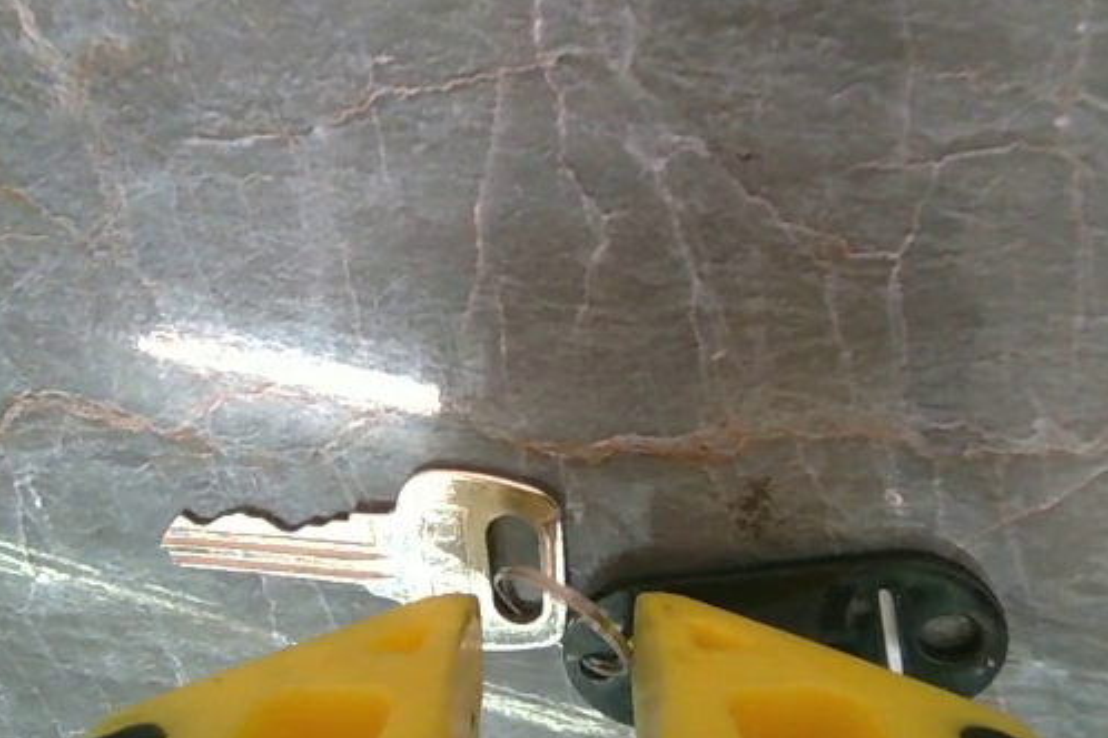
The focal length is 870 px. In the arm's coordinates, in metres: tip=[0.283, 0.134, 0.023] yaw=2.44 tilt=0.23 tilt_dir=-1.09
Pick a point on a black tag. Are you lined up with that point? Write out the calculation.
Black tag: at (815, 607)
Spot straight below the gripper: (576, 579)
Offset right in the picture ≈ 0.027 m
Offset up in the picture ≈ 0.001 m
Picture right, in the arm's axes = (cos(yaw), sin(yaw)) = (cos(2.44), sin(2.44)) = (-0.764, 0.645)
Picture up, in the arm's axes = (-sin(yaw), cos(yaw)) = (-0.645, -0.764)
Move = offset right · picture right + offset up · picture up = 0.027 · (-0.764, 0.645) + 0.001 · (-0.645, -0.764) = (-0.021, 0.017) m
Target = tip + move = (0.283, 0.134) + (-0.021, 0.017) = (0.262, 0.151) m
Length of the move = √((-0.021)² + 0.017²) = 0.027 m
Lined up (within 0.02 m)? 0.027 ≥ 0.02, so no
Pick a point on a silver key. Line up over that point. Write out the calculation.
Silver key: at (392, 536)
Spot straight below the gripper: (576, 579)
Offset right in the picture ≈ -0.022 m
Offset up in the picture ≈ 0.003 m
Picture right, in the arm's axes = (cos(yaw), sin(yaw)) = (cos(2.44), sin(2.44)) = (-0.764, 0.645)
Picture up, in the arm's axes = (-sin(yaw), cos(yaw)) = (-0.645, -0.764)
Move = offset right · picture right + offset up · picture up = -0.022 · (-0.764, 0.645) + 0.003 · (-0.645, -0.764) = (0.015, -0.016) m
Target = tip + move = (0.283, 0.134) + (0.015, -0.016) = (0.298, 0.118) m
Length of the move = √(0.015² + (-0.016)²) = 0.022 m
Lined up before moving (within 0.02 m)? 0.022 ≥ 0.02, so no
